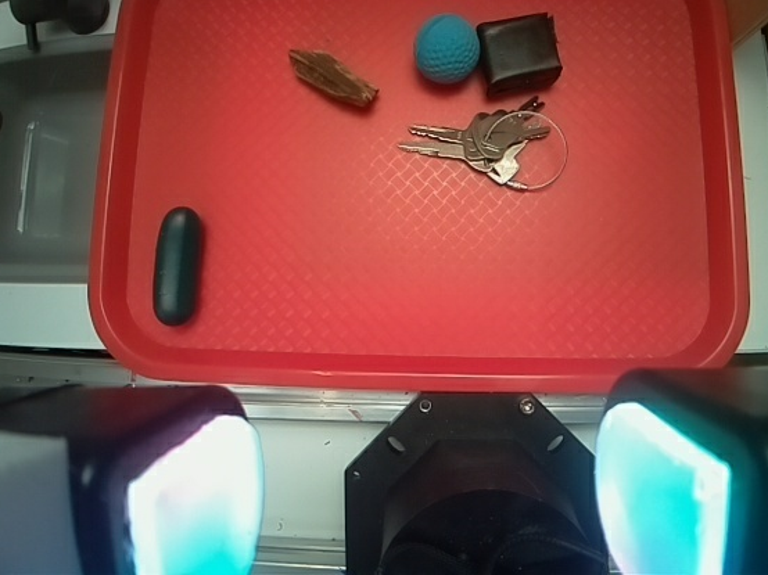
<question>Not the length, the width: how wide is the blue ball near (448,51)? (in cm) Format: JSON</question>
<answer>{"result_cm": 4.0}</answer>
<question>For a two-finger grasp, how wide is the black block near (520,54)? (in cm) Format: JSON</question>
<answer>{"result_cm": 4.7}</answer>
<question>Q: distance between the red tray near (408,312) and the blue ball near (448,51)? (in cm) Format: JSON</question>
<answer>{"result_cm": 15.9}</answer>
